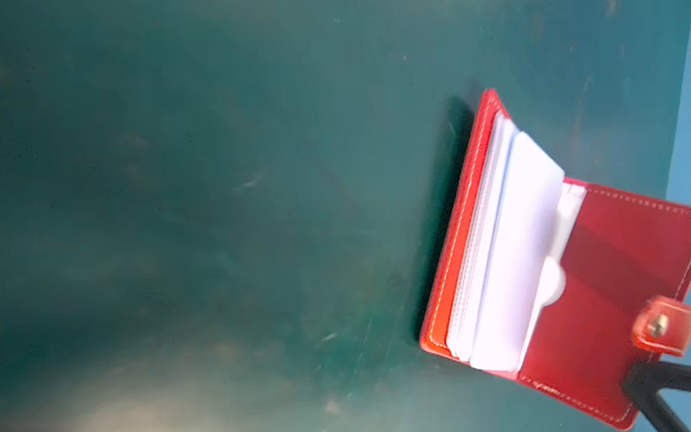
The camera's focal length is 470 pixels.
(1) If I'm looking through this camera, how far away is the point at x=199, y=100?
A: 13.0 inches
B: 7.7 inches
C: 4.6 inches
Solution: C
(2) Say the depth of the point at x=260, y=287.
A: 8.9 inches
B: 5.0 inches
C: 15.8 inches
Solution: B
(3) Distance of the point at x=439, y=148 from the lens?
A: 2.0 inches
B: 3.8 inches
C: 7.3 inches
Solution: C
(4) I need to know which of the point at x=127, y=399 and the point at x=343, y=226 is farther from the camera.
A: the point at x=343, y=226
B: the point at x=127, y=399
Solution: A
(5) Can you tell how far the point at x=75, y=92 is from the camera?
A: 15.8 inches
B: 3.9 inches
C: 1.9 inches
D: 7.8 inches
Solution: B
(6) Depth of the point at x=481, y=25 from the viewer?
A: 8.0 inches
B: 15.3 inches
Solution: A
